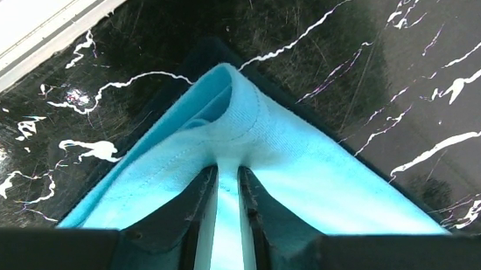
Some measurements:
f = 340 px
From the fingertips, the distance to the cyan cloth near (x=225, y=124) comes to 1.3 inches.
